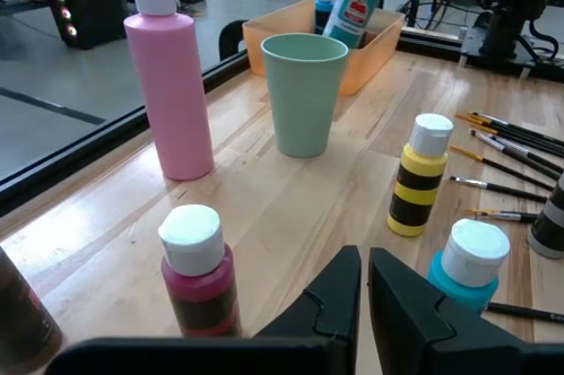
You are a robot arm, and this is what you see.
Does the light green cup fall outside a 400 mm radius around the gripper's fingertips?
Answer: No
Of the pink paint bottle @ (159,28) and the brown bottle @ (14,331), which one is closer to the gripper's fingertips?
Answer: The brown bottle
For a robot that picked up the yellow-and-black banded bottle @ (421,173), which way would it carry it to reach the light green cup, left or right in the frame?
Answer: Left
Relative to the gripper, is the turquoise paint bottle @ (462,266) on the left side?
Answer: No
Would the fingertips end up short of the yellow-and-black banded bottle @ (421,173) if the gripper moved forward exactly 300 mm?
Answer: No
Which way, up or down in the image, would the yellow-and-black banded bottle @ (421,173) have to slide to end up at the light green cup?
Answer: Up
